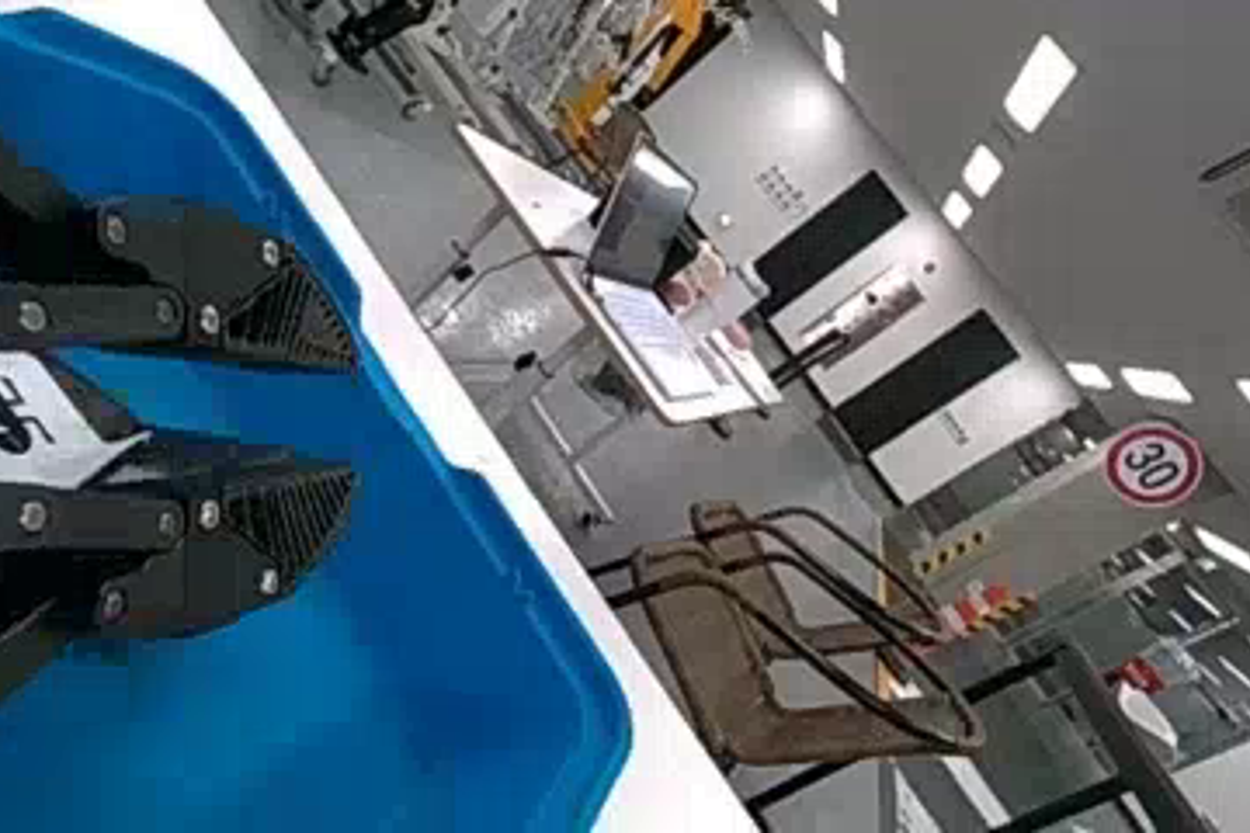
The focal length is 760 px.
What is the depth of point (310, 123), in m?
2.520
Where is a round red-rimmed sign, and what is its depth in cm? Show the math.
Pixel: (1157, 459)
Endpoints: (1154, 425), (1154, 505)
Size in pixels = 505 − 425 = 80 px
Real size ≈ 44.5 cm
Depth = focal length × real size ÷ size in pixels = 760 × 44.5 ÷ 80 = 422.8 cm
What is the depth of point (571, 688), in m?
0.277
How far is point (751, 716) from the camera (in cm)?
144.9
